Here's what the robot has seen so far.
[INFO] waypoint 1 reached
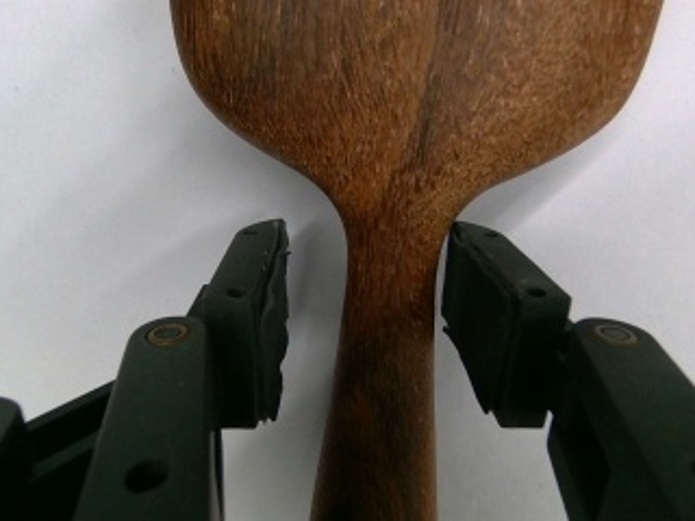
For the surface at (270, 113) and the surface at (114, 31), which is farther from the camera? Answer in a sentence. Checking the surface at (270, 113) against the surface at (114, 31), the farther from the camera turns out to be the surface at (114, 31).
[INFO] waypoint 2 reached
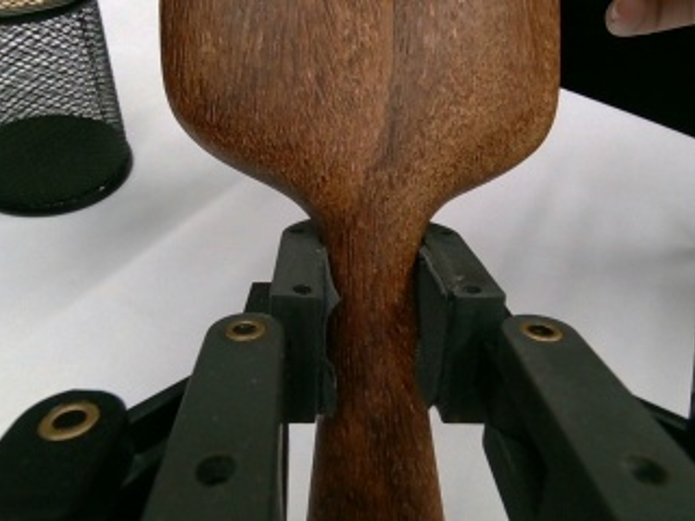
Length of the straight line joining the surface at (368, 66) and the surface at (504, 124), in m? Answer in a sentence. The surface at (368, 66) and the surface at (504, 124) sit about 0.027 m from each other.
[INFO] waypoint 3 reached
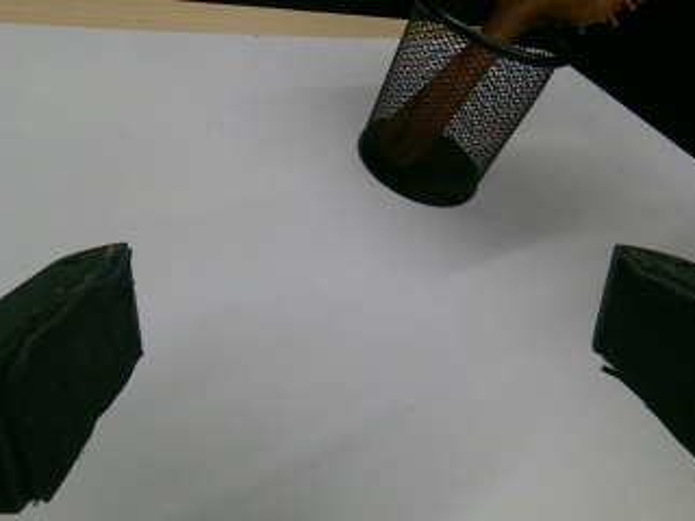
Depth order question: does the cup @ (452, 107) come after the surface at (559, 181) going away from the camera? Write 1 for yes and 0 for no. 0
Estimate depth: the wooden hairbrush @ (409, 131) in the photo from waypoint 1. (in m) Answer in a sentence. Relative to the camera, the wooden hairbrush @ (409, 131) in the photo from waypoint 1 sits at a depth of 0.071 m.
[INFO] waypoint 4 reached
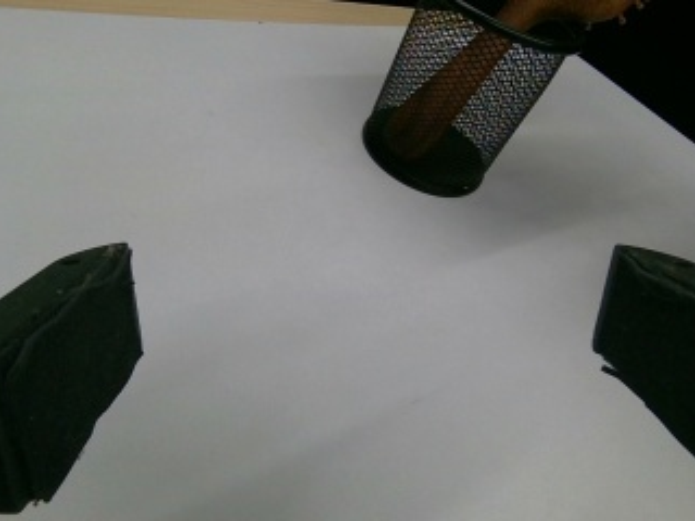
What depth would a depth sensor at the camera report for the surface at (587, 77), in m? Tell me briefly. The surface at (587, 77) is at a depth of 0.513 m.
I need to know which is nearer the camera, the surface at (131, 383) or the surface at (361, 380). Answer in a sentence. Checking the surface at (131, 383) against the surface at (361, 380), the one with less depth is the surface at (131, 383).
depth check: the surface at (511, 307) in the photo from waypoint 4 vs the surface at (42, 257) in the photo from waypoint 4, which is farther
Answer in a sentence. As for the surface at (511, 307) in the photo from waypoint 4 and the surface at (42, 257) in the photo from waypoint 4, the farther away is the surface at (511, 307) in the photo from waypoint 4.
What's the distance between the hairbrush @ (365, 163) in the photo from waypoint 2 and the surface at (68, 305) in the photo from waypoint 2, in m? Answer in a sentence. The hairbrush @ (365, 163) in the photo from waypoint 2 and the surface at (68, 305) in the photo from waypoint 2 are 0.174 m apart.
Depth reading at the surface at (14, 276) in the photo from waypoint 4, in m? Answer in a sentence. From the lens, the surface at (14, 276) in the photo from waypoint 4 is about 0.166 m away.
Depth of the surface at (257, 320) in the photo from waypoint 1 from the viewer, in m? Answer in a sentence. The surface at (257, 320) in the photo from waypoint 1 is at a depth of 0.071 m.
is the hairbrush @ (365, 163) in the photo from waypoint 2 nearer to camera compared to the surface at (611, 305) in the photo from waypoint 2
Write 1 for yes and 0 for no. 1
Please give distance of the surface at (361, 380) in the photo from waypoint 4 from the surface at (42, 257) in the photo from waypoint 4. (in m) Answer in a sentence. Taking depth into account, the surface at (361, 380) in the photo from waypoint 4 and the surface at (42, 257) in the photo from waypoint 4 are 0.131 m apart.
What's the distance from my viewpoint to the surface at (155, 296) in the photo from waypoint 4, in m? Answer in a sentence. The surface at (155, 296) in the photo from waypoint 4 lies at roughly 0.179 m from the camera.
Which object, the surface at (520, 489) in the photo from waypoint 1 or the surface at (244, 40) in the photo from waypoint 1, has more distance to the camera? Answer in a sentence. Comparing how far the surface at (520, 489) in the photo from waypoint 1 and the surface at (244, 40) in the photo from waypoint 1 are from the camera, the farther is the surface at (520, 489) in the photo from waypoint 1.
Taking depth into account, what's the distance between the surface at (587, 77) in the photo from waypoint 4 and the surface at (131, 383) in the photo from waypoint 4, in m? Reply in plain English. Straight-line distance, the surface at (587, 77) in the photo from waypoint 4 to the surface at (131, 383) in the photo from waypoint 4: 0.544 m.
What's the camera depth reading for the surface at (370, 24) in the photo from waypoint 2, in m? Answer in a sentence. The range from the camera to the surface at (370, 24) in the photo from waypoint 2 is 0.081 m.
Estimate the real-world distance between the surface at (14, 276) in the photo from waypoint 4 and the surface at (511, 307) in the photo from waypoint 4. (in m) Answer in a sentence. The segment joining the surface at (14, 276) in the photo from waypoint 4 and the surface at (511, 307) in the photo from waypoint 4 has a length of 0.217 m.
